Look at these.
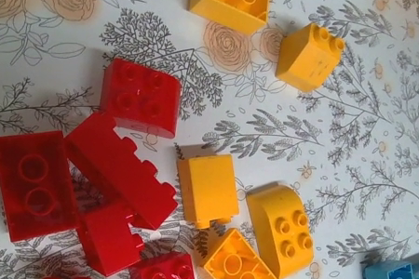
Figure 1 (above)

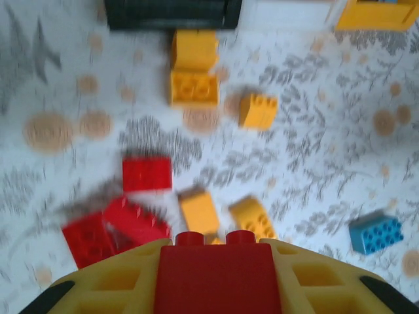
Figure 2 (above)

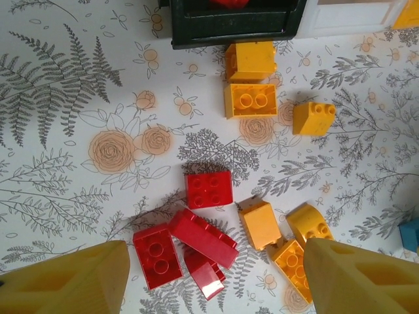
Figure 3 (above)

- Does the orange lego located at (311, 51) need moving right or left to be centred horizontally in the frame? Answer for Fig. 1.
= left
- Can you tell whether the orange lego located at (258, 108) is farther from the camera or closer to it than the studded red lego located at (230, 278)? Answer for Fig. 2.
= farther
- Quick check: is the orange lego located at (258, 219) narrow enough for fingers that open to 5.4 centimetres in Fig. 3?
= yep
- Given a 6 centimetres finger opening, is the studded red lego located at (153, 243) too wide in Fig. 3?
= nope
